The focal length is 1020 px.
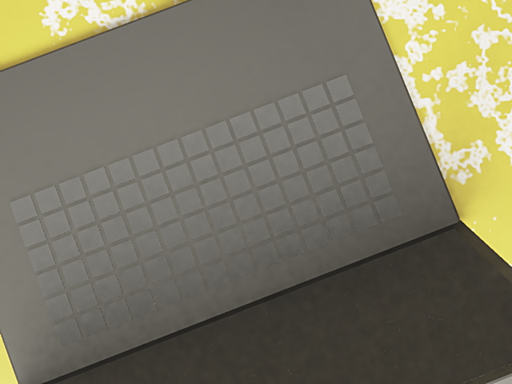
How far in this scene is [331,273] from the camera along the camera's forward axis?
28.81 inches

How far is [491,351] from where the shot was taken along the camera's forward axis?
56.5 cm

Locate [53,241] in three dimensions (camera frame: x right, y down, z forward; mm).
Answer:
(-147, 36, 737)

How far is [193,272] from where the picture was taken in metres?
0.734

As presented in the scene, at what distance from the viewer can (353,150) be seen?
74.3 cm

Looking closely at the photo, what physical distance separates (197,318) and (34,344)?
0.118m

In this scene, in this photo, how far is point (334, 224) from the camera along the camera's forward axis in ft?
2.419

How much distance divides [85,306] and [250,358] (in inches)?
5.71

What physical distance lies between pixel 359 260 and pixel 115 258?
0.579 ft

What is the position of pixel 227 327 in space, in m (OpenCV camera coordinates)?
(-0.020, 0.094, 0.707)

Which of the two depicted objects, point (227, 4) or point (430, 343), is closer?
point (430, 343)

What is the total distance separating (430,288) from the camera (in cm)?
65.8

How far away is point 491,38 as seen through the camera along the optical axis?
76.5 centimetres

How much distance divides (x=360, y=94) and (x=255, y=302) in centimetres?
17.1

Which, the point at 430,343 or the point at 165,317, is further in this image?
the point at 165,317

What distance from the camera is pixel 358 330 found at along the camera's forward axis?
64.0 centimetres
